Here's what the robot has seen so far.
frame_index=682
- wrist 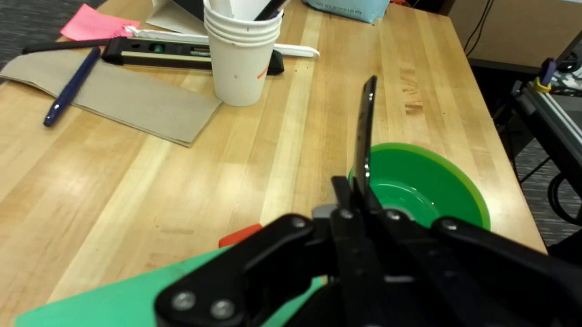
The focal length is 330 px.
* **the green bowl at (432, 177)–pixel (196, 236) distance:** 0.230 meters.
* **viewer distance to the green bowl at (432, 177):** 0.327 meters.
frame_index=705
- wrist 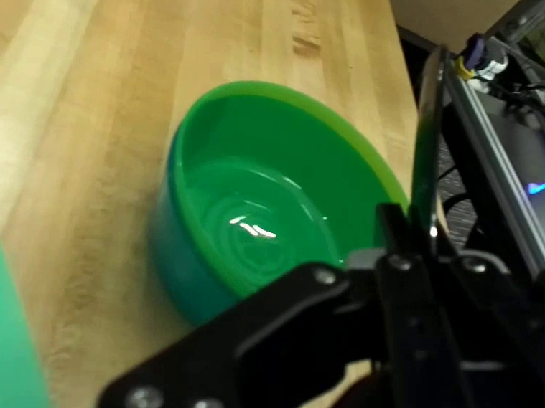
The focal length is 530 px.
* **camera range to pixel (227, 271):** 0.182 meters.
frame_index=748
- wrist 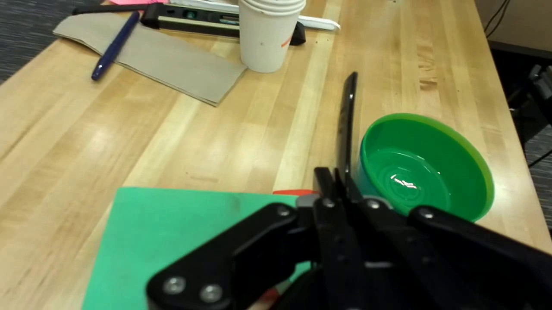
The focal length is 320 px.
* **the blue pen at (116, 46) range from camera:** 0.399 meters.
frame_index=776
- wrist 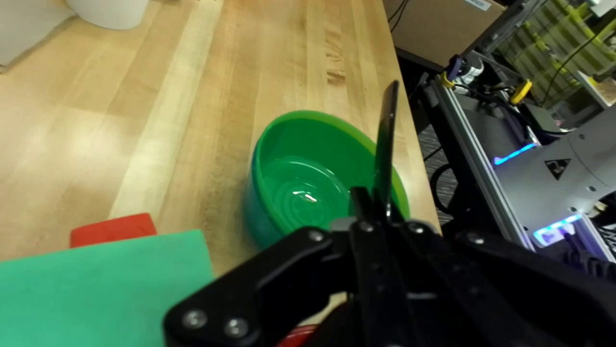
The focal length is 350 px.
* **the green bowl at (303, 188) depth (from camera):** 0.285 meters.
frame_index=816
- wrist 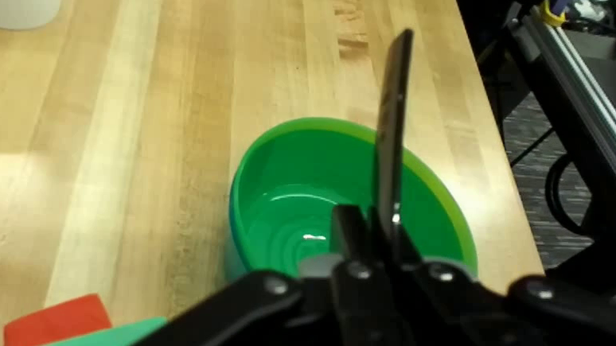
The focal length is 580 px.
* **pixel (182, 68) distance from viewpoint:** 0.374 meters.
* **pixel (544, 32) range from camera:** 0.782 meters.
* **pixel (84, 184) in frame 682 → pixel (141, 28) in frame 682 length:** 0.290 meters.
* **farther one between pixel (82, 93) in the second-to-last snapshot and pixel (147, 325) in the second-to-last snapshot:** Pixel (82, 93) in the second-to-last snapshot.
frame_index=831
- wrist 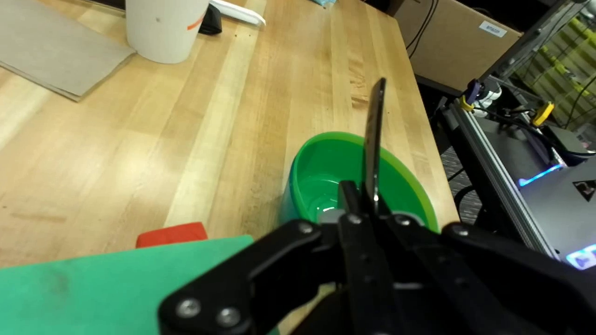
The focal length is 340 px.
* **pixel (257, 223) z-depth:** 0.268 meters.
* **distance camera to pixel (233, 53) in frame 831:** 0.393 meters.
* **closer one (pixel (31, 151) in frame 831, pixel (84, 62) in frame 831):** Pixel (31, 151) in frame 831.
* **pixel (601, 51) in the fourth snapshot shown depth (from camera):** 2.798 meters.
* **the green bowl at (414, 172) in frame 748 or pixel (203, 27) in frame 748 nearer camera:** The green bowl at (414, 172) in frame 748.
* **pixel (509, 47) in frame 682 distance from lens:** 1.127 meters.
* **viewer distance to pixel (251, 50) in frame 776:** 0.379 meters.
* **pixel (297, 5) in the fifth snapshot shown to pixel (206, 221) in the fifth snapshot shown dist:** 0.226 meters.
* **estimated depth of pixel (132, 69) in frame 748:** 0.392 meters.
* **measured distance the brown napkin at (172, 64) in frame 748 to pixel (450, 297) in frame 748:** 0.403 meters.
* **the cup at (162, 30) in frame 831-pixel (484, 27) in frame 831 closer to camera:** The cup at (162, 30) in frame 831.
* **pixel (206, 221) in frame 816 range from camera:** 0.312 meters.
